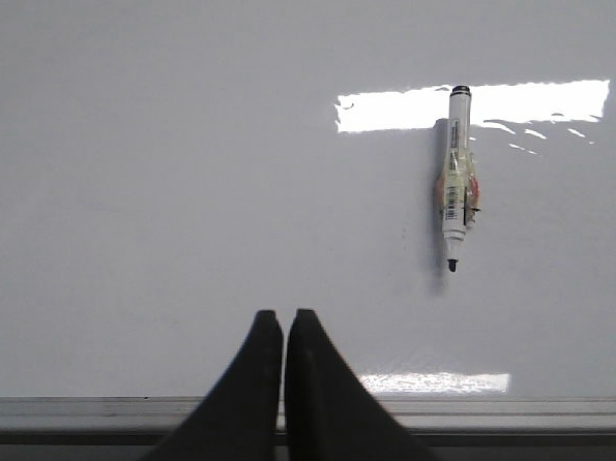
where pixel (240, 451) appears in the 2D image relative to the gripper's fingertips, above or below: Below
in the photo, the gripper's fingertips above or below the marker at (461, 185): Below
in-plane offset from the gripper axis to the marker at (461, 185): Right: 12.2 cm and down: 3.9 cm
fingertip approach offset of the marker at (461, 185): 22.8 cm
